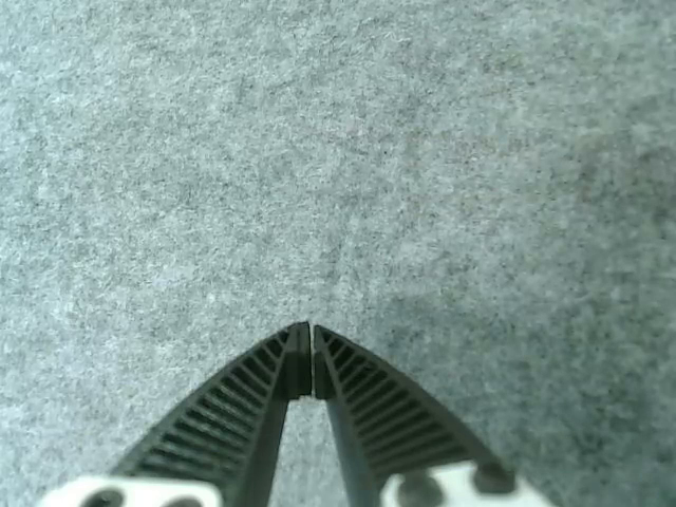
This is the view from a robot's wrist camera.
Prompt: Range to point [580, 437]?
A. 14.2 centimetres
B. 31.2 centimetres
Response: A.

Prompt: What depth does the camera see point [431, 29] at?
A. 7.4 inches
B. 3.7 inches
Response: A.

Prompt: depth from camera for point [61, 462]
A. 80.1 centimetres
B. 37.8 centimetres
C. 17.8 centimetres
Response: C.

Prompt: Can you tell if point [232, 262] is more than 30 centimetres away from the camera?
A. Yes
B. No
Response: B.

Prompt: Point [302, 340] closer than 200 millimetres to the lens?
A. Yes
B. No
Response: A.

